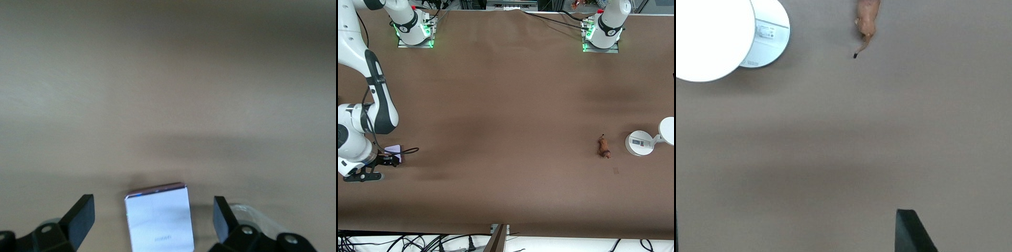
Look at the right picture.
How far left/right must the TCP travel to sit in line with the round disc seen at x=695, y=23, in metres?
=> Left by 0.106 m
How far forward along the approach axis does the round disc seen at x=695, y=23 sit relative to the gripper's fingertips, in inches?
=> 8.5 in
